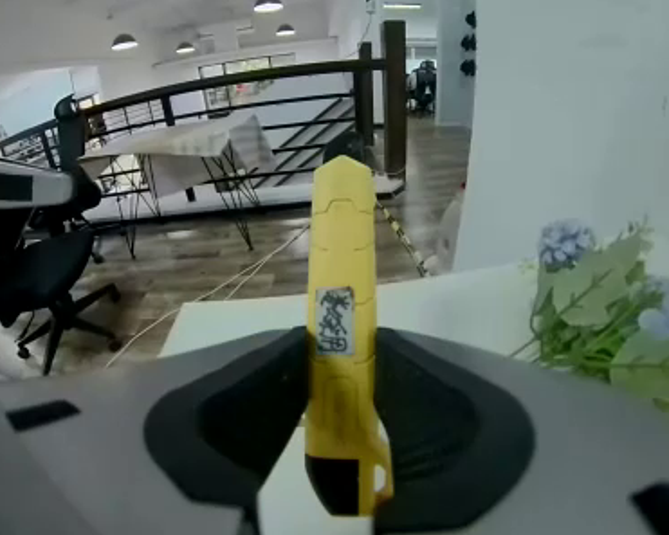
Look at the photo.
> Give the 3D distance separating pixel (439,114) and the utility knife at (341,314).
Looks like 16.4ft.
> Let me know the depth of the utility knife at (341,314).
Roughly 0.4ft from the viewpoint.
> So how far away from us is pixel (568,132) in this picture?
Its depth is about 1.2ft.
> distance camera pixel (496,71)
Approximately 1.6ft.
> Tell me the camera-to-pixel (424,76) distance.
It's 12.9ft away.
